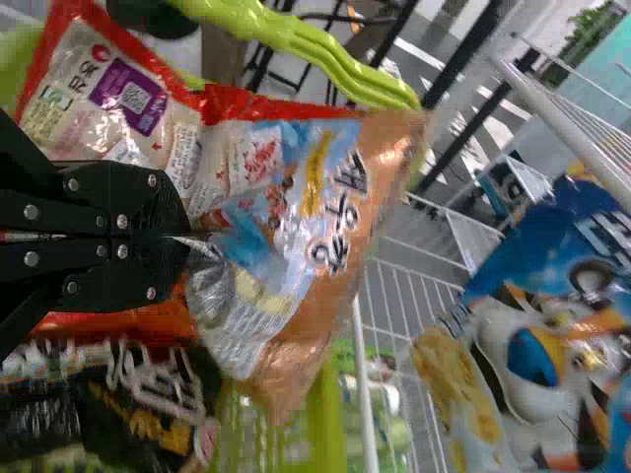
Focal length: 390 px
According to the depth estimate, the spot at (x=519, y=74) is 31.1cm from the camera.
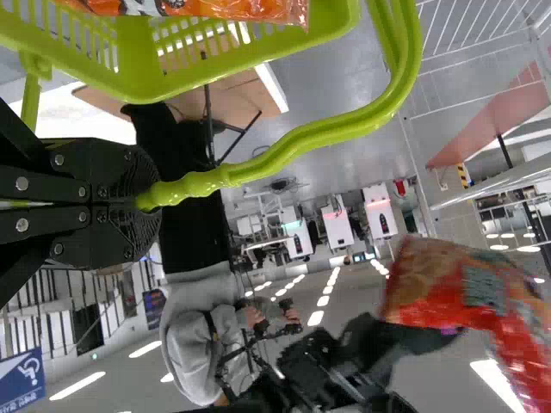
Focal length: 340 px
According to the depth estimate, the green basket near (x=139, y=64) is 37.0cm from the camera.
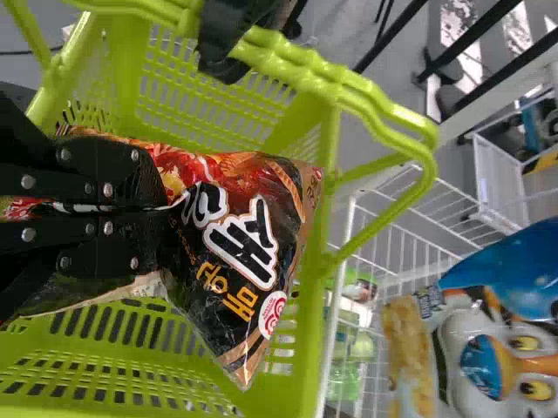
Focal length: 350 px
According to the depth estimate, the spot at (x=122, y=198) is 14.1cm from the camera.
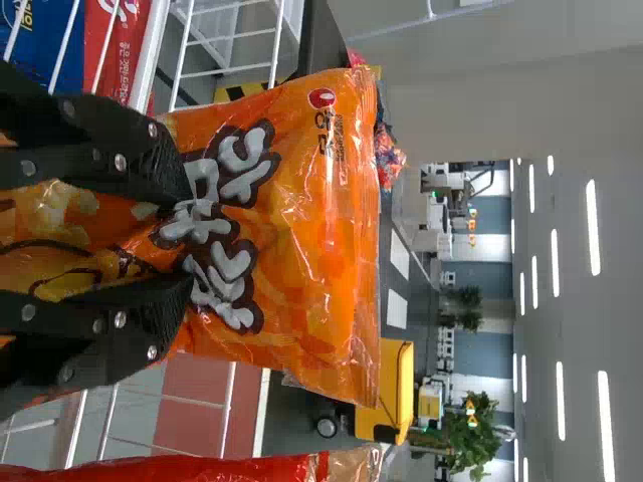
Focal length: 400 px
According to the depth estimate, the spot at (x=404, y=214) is 627.6cm from the camera.
